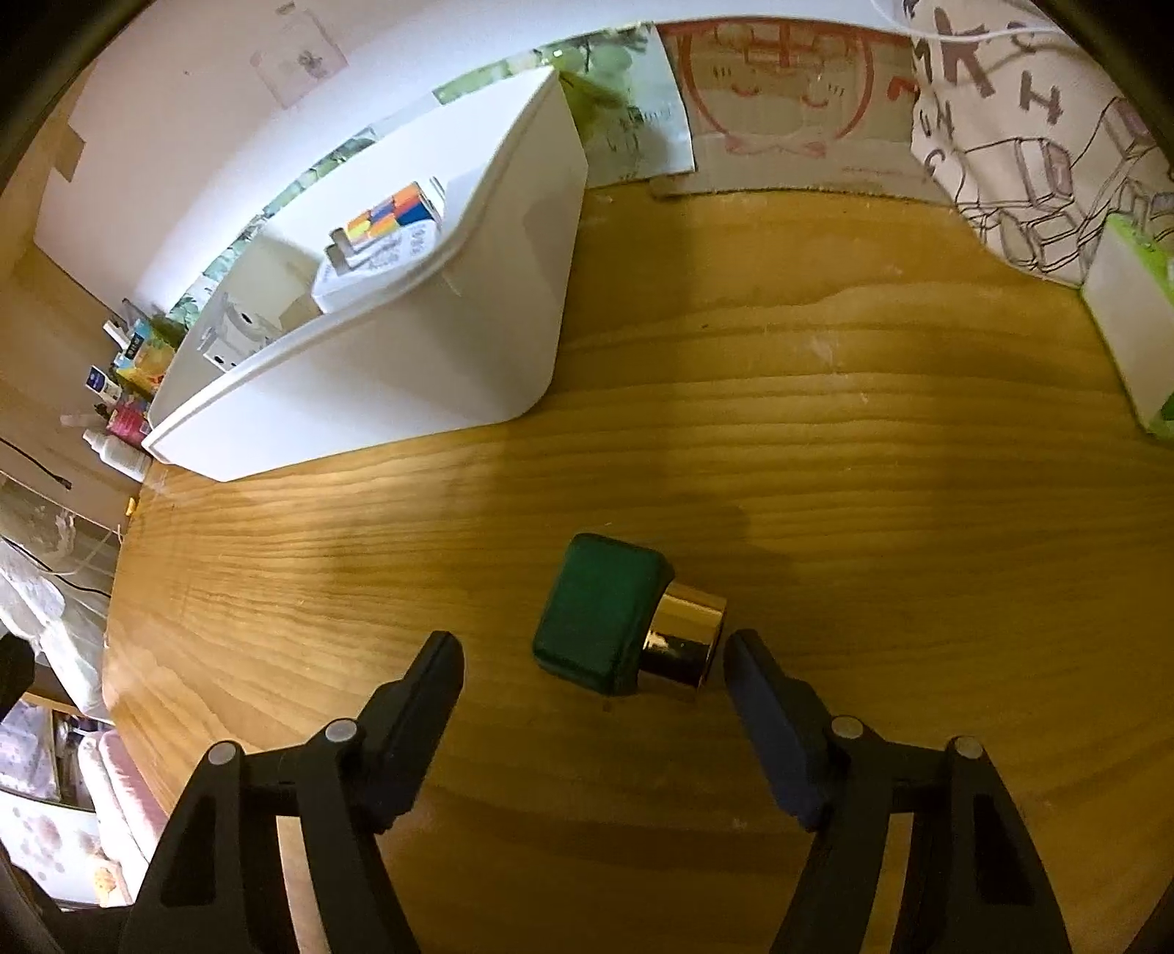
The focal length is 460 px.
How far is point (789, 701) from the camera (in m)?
0.081
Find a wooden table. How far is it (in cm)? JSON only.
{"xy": [842, 514], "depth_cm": 13.9}
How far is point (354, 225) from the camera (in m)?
0.215
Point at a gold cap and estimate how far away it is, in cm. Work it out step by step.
Location: (687, 637)
Endpoints: (669, 680), (698, 593)
Size in pixels = √((698 - 669)² + (680 - 593)²) = 92 px
Real size ≈ 2.2 cm
Distance from the camera = focal length · real size / size in pixels = 460 · 2.2 / 92 = 11.0 cm
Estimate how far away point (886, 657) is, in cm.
12.0
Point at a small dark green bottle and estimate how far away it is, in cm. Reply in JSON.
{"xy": [602, 622], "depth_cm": 10.3}
